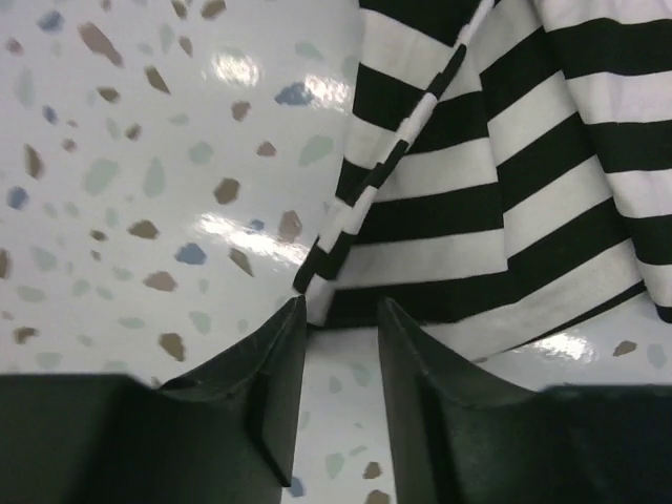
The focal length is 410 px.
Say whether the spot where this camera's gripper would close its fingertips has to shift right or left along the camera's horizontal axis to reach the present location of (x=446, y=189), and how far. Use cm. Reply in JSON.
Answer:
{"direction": "right", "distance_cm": 4.7}

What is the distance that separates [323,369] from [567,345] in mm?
121

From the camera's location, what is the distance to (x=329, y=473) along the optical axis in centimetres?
23.2

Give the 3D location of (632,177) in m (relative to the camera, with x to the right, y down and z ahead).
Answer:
(0.120, -0.033, 0.169)

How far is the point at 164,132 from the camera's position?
0.221 meters

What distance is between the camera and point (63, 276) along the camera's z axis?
0.826 ft

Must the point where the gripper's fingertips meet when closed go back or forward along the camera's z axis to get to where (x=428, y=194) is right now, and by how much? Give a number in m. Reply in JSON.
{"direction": "forward", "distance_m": 0.038}

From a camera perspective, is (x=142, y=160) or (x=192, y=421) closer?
(x=192, y=421)

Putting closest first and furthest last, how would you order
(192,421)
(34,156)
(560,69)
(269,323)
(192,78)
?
(192,421), (269,323), (560,69), (192,78), (34,156)

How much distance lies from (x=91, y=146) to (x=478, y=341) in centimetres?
23.5

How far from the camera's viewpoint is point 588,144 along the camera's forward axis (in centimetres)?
17.6

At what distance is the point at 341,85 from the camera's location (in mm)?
197

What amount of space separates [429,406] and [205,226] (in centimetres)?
18.3

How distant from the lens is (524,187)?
7.26 inches

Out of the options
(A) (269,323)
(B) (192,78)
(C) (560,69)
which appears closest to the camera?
(A) (269,323)

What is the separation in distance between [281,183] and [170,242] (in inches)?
2.93

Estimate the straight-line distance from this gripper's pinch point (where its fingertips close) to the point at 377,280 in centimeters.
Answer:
5.7

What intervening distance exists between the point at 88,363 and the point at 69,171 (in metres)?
0.119

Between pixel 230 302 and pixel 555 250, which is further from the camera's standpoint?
pixel 230 302

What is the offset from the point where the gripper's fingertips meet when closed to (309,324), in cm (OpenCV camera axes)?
(-1.7, 1.7, 7.0)

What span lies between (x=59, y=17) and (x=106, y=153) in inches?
3.02

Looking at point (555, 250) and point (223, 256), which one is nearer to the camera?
point (555, 250)

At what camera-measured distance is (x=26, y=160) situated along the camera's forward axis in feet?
0.800

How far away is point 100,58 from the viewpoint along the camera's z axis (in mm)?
222

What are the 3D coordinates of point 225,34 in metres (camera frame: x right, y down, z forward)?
(-0.060, -0.112, 0.205)

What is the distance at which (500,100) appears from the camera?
18.1 cm

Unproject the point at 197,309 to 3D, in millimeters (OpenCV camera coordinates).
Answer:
(-83, 29, 234)
